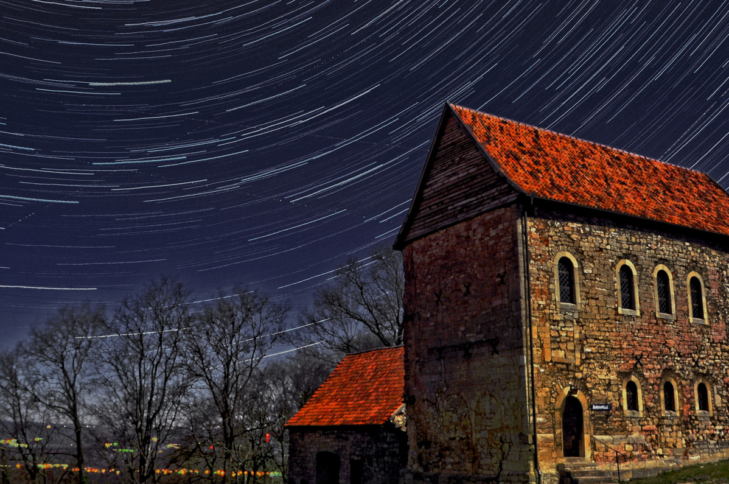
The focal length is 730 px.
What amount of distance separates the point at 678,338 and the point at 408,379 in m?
9.89

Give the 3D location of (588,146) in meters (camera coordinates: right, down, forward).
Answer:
(9.22, -3.95, 30.23)

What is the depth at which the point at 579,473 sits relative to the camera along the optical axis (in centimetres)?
2221

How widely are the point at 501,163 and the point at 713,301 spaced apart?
10178 millimetres

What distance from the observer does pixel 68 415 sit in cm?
4687

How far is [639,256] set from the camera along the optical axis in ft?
86.0

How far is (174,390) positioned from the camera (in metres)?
49.1

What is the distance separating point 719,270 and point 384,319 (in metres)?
27.6

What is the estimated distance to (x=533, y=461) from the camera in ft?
72.4

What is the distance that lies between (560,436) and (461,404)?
146 inches

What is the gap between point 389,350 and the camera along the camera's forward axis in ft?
118

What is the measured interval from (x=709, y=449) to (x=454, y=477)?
9.13 metres

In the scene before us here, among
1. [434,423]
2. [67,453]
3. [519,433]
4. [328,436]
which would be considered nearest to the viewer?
[519,433]

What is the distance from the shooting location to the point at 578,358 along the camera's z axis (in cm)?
2363

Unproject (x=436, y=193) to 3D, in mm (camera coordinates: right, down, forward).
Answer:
(2756, -1868, 27960)

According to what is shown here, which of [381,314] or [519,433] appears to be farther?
[381,314]

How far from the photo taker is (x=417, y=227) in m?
28.7

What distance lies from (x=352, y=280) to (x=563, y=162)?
27.9 meters

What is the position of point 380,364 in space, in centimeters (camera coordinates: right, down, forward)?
(74, 593, 3574)

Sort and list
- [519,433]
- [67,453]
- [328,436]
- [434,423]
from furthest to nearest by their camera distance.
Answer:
[67,453]
[328,436]
[434,423]
[519,433]

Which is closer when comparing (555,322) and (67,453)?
(555,322)

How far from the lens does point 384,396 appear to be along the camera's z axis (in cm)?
3253

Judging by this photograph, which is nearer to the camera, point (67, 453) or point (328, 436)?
point (328, 436)
